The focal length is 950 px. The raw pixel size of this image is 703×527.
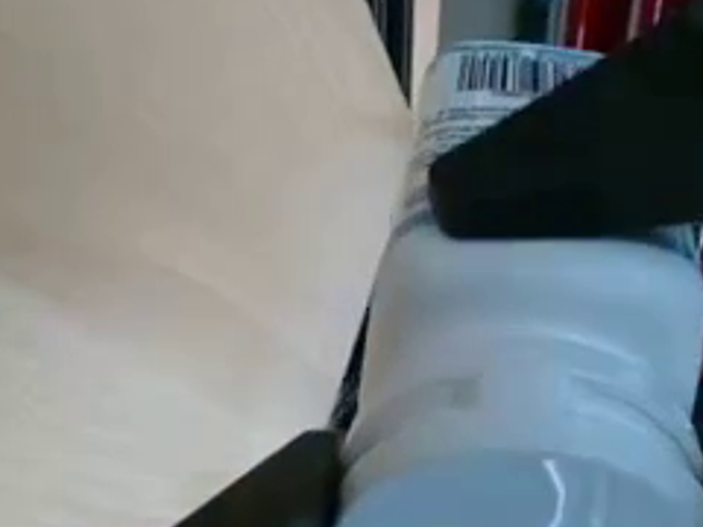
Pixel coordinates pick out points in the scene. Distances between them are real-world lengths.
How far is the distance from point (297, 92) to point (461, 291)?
0.412 feet

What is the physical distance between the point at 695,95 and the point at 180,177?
103mm

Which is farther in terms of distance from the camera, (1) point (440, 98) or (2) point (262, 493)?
(1) point (440, 98)

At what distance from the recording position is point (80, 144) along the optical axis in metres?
0.149

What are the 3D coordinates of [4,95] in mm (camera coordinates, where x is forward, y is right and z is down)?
(132, -46, -23)

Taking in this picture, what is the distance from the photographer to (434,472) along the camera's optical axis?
3.39 inches

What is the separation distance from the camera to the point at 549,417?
8.7 centimetres

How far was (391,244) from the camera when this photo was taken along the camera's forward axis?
0.112m

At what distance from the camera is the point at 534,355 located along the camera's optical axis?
94mm

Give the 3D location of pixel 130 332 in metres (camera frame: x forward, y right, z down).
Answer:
(0.172, -0.039, 0.012)

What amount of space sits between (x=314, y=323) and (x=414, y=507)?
0.168 metres

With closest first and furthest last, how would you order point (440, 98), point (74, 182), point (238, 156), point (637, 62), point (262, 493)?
1. point (262, 493)
2. point (637, 62)
3. point (440, 98)
4. point (74, 182)
5. point (238, 156)

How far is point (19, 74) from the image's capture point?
0.134 m

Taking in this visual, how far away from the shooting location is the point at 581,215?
10.1 cm

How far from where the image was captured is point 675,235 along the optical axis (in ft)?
0.344

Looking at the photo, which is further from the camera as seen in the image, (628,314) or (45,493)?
(45,493)

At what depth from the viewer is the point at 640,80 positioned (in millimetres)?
104

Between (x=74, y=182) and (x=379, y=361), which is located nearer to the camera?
(x=379, y=361)

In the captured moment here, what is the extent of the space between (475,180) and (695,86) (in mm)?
26

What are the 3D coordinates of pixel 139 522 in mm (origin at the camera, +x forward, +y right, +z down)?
(188, -42, 51)

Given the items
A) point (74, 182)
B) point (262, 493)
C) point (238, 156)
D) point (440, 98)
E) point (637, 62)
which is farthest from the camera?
point (238, 156)
